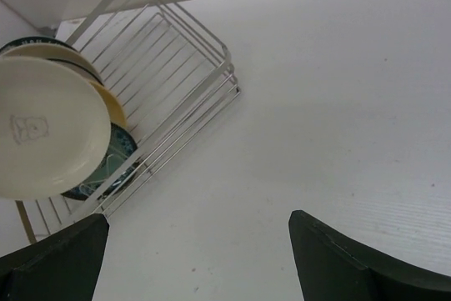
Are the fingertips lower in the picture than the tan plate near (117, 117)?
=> Yes.
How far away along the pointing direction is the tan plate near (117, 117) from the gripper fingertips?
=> Roughly 34 centimetres.
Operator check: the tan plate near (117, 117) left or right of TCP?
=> Easy: left.
